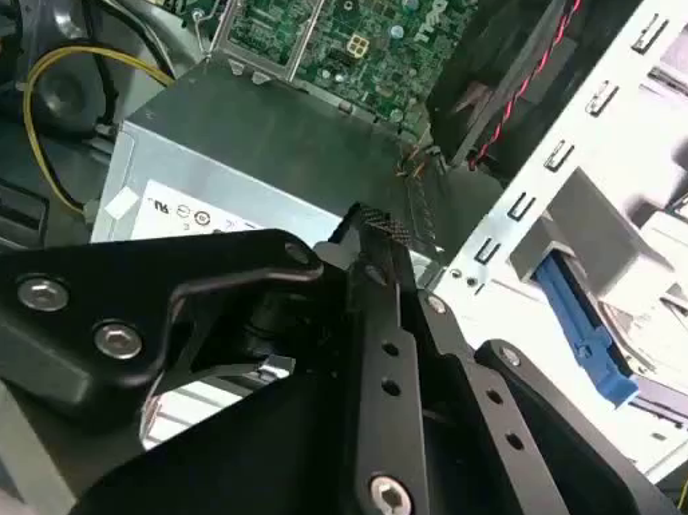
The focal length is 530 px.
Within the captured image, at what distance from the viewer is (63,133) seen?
0.354 meters

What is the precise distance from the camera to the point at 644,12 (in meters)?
0.161

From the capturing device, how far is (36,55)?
0.324 m

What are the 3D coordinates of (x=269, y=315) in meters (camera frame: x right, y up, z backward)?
(-0.015, -0.012, -0.107)

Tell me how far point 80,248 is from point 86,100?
30.6 centimetres

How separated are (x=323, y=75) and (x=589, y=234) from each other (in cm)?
17.5

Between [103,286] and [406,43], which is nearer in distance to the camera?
[103,286]

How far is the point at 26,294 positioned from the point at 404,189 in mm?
221

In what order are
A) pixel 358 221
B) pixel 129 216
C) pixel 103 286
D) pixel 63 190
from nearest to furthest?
pixel 103 286
pixel 358 221
pixel 129 216
pixel 63 190

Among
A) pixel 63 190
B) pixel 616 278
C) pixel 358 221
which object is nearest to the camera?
pixel 358 221

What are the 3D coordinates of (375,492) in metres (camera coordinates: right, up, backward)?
(0.004, -0.028, -0.063)

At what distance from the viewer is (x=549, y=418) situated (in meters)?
0.103

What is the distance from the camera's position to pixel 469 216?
257 millimetres

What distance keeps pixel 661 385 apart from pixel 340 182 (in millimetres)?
189

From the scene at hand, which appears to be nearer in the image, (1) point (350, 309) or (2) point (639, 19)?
(1) point (350, 309)

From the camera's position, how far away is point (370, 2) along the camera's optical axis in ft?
0.992

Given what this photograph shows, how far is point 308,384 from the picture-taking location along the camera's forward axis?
0.089 metres

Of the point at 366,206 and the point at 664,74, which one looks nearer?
the point at 366,206

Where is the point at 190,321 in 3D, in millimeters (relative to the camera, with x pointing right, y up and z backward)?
(-27, -11, -93)

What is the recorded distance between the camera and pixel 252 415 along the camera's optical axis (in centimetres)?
7.7

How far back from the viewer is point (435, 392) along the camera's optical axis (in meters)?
0.103

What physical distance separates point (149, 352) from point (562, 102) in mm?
162

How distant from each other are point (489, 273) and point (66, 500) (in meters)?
0.178
